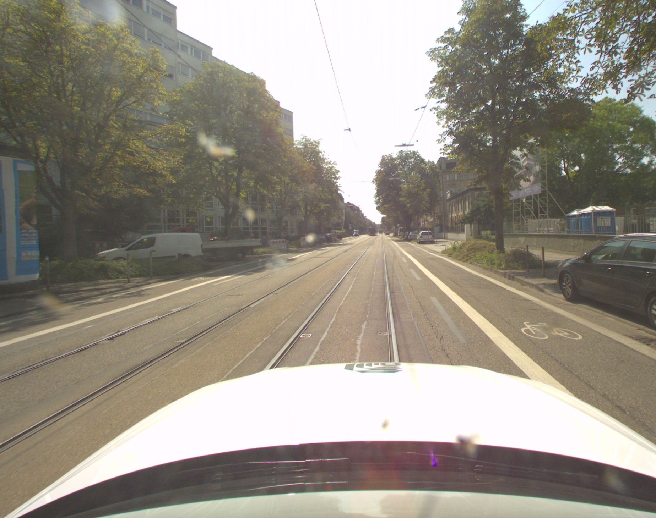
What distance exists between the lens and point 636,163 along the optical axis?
28.4 meters

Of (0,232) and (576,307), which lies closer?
(576,307)

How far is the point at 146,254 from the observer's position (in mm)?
17307

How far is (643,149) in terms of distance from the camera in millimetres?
28619

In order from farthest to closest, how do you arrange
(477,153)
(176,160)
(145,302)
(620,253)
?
(176,160)
(477,153)
(145,302)
(620,253)

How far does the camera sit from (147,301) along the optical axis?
31.9 feet

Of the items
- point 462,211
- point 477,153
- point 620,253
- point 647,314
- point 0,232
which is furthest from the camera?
point 462,211

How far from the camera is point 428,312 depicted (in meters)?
6.46

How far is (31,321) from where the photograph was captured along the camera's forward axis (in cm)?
814

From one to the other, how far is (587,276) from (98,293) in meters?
13.1

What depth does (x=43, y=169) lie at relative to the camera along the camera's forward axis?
1370 centimetres

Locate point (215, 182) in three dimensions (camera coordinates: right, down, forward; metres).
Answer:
(-7.46, -5.16, 24.09)

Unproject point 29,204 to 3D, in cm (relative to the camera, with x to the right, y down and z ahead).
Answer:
(-879, -167, 1133)

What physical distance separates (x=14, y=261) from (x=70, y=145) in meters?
4.12

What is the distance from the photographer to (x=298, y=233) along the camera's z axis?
249ft

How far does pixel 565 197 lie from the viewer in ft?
110

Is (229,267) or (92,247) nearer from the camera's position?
(229,267)

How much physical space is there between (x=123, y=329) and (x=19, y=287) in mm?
6843

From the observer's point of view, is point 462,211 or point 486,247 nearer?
point 486,247

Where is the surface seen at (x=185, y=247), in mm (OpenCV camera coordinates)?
(-6960, -639, 18244)

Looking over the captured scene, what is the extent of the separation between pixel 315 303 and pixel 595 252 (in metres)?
5.95

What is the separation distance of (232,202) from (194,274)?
41.5 feet

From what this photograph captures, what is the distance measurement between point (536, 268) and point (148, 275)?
14.8m
